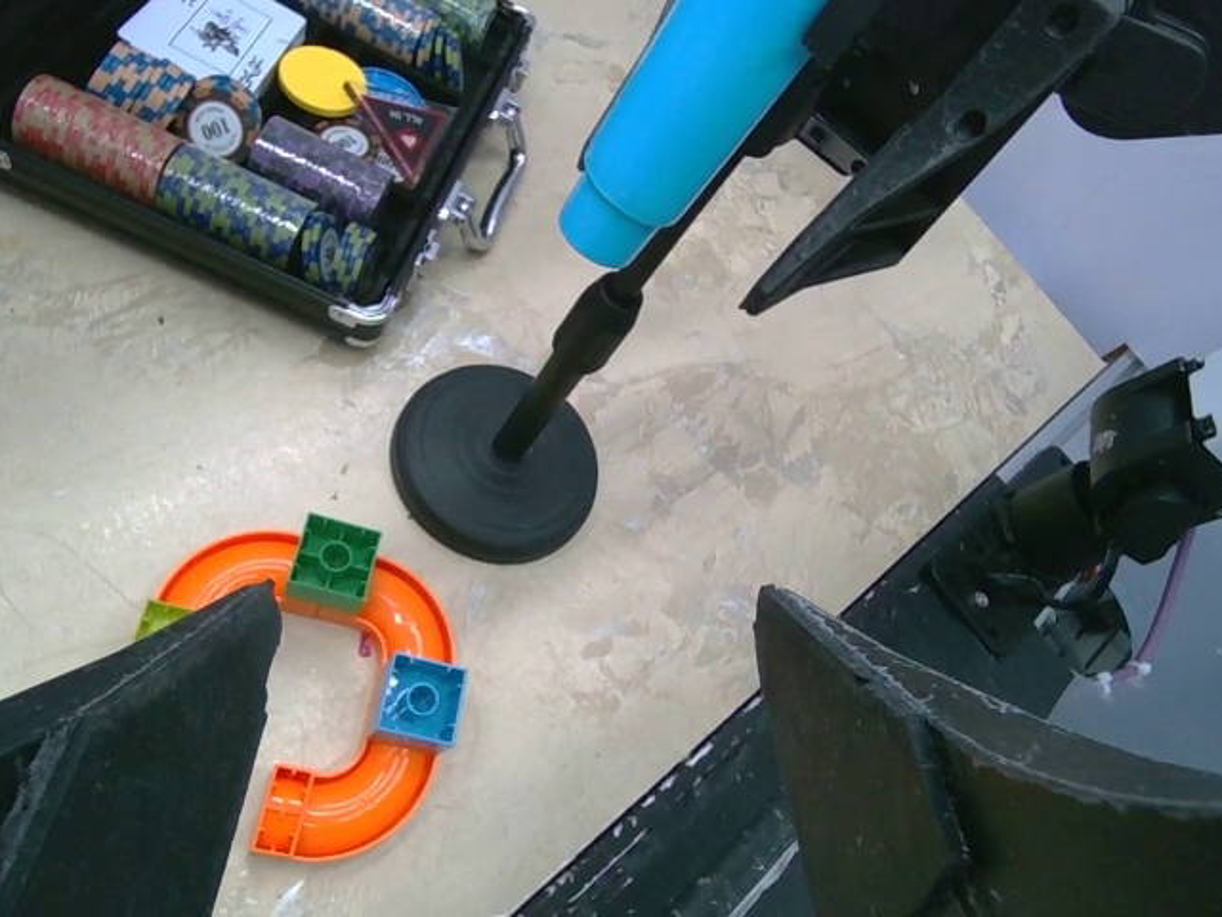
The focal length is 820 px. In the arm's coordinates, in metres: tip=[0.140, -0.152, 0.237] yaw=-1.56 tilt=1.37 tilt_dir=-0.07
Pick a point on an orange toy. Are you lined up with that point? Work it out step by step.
Orange toy: at (331, 812)
Spot straight below the gripper: (337, 777)
Gap right in the picture ≈ 0.000 m
Gap up in the picture ≈ -0.013 m
Picture right, in the arm's axes = (cos(yaw), sin(yaw)) = (cos(-1.56), sin(-1.56)) = (0.011, -1.000)
Picture up, in the arm's axes = (-sin(yaw), cos(yaw)) = (1.000, 0.011)
Move = gap right × picture right + gap up × picture up = 0.000 × (0.011, -1.000) + (-0.013) × (1.000, 0.011) = (-0.013, 0.000) m
New position = tip + move = (0.140, -0.152) + (-0.013, 0.000) = (0.127, -0.152) m
Distance to move = √((-0.013)² + 0.000²) = 0.013 m
Lined up (within 0.02 m)? 0.013 < 0.02, so yes
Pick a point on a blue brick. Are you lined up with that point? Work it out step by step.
Blue brick: at (421, 698)
Spot straight below the gripper: (337, 777)
Gap right in the picture ≈ 0.027 m
Gap up in the picture ≈ 0.031 m
Picture right, in the arm's axes = (cos(yaw), sin(yaw)) = (cos(-1.56), sin(-1.56)) = (0.011, -1.000)
Picture up, in the arm's axes = (-sin(yaw), cos(yaw)) = (1.000, 0.011)
Move = gap right × picture right + gap up × picture up = 0.027 × (0.011, -1.000) + 0.031 × (1.000, 0.011) = (0.031, -0.027) m
New position = tip + move = (0.140, -0.152) + (0.031, -0.027) = (0.171, -0.179) m
Distance to move = √(0.031² + (-0.027)²) = 0.041 m
Lined up (within 0.02 m)? 0.041 ≥ 0.02, so no
